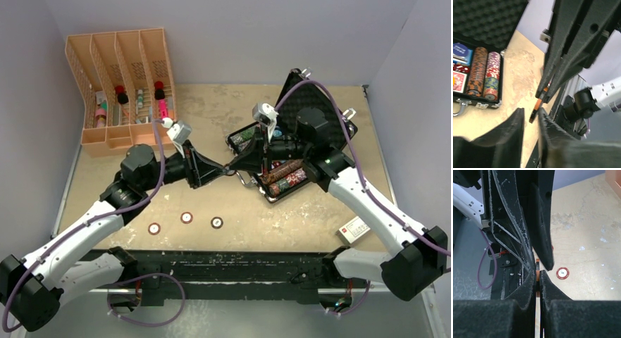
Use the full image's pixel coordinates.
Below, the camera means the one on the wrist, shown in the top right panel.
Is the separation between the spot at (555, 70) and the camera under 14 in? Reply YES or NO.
YES.
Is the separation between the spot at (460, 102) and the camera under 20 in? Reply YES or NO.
YES.
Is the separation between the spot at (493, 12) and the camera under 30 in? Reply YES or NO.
YES.
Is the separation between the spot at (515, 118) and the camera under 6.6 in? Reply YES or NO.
YES.
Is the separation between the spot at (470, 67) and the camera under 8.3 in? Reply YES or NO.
NO.
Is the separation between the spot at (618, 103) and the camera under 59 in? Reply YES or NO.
YES.
